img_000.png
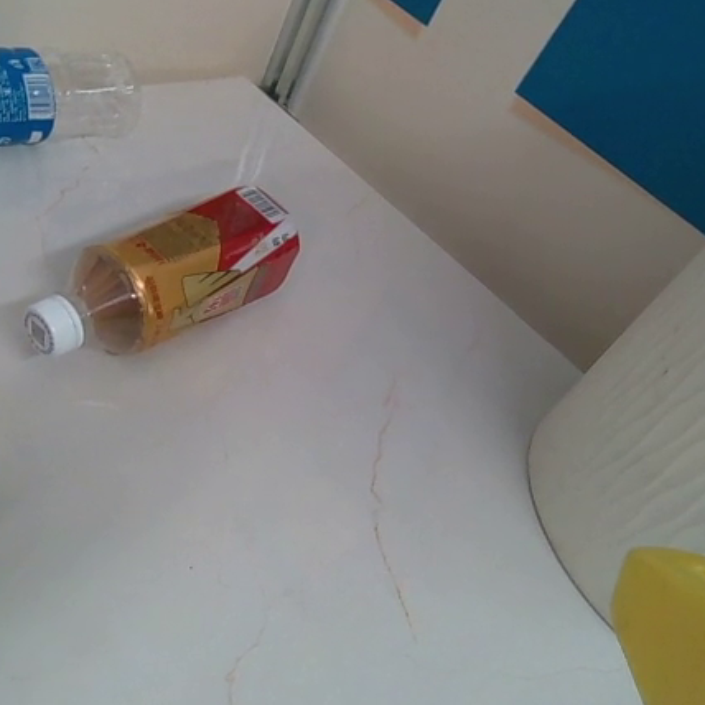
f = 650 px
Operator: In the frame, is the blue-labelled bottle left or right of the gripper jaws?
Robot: Left.
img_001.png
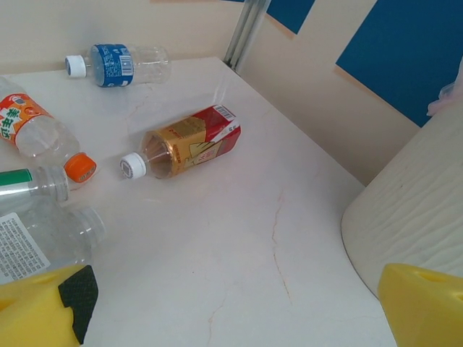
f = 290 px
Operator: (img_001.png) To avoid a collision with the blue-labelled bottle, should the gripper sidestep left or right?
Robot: Right.
